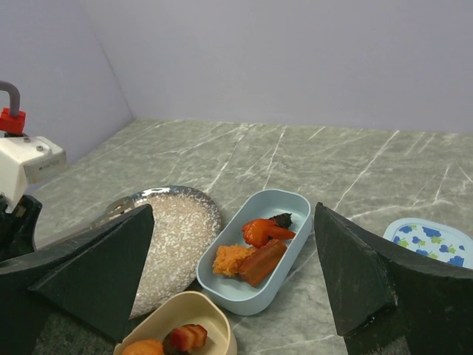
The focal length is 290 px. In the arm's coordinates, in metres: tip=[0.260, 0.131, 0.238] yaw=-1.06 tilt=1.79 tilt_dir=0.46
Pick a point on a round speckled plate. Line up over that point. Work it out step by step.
Round speckled plate: at (188, 225)
Where the gripper would land: below the image
Gap right in the image ≈ -0.147 m
Gap up in the image ≈ 0.234 m
Image right, in the arm's axes = (cos(yaw), sin(yaw)) = (cos(-1.06), sin(-1.06)) = (0.489, -0.872)
Image up, in the arm's axes = (-sin(yaw), cos(yaw)) = (0.872, 0.489)
Move = gap right × image right + gap up × image up = -0.147 × (0.489, -0.872) + 0.234 × (0.872, 0.489) = (0.132, 0.243) m
New position = tip + move = (0.260, 0.131) + (0.132, 0.243) = (0.392, 0.374) m
Length of the move = √(0.132² + 0.243²) = 0.277 m
Already lined up (within 0.02 m)? 0.277 ≥ 0.02, so no
